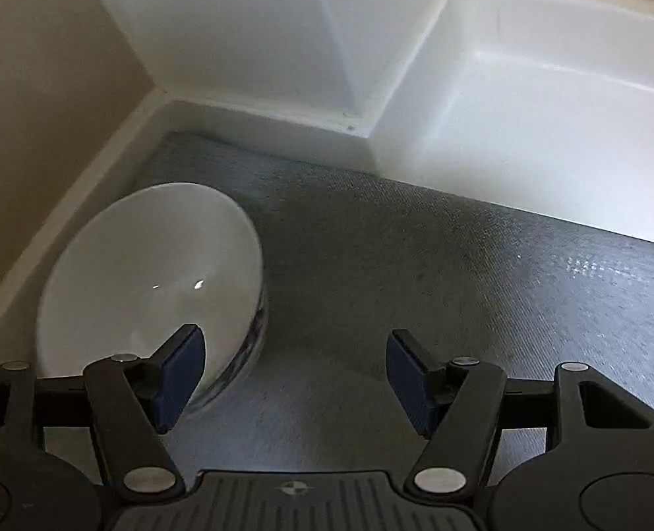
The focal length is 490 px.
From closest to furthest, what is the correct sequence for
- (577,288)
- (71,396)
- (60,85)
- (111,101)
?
(71,396) → (577,288) → (60,85) → (111,101)

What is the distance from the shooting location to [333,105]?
0.240 meters

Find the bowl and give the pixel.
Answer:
(153, 286)

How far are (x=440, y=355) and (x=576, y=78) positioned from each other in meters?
0.202

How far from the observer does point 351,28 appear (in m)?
0.204

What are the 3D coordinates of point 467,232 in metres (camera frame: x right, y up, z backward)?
(0.067, 0.015, -0.232)

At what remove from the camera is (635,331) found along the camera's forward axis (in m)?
0.188

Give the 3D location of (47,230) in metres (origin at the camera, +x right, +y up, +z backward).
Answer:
(-0.163, 0.018, -0.257)

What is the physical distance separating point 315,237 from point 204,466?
0.127 m

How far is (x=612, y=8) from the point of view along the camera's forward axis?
0.759 ft

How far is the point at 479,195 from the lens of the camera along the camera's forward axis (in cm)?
25.2

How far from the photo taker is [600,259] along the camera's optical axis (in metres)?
0.207

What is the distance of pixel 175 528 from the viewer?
0.049 m

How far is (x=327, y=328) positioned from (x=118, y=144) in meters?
0.171

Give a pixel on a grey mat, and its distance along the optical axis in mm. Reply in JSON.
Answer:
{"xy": [531, 281], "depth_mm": 214}

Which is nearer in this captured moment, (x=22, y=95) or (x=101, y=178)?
(x=22, y=95)

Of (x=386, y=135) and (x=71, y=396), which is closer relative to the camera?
(x=71, y=396)

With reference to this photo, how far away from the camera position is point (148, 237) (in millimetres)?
233

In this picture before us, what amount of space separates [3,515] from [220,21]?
0.763 feet
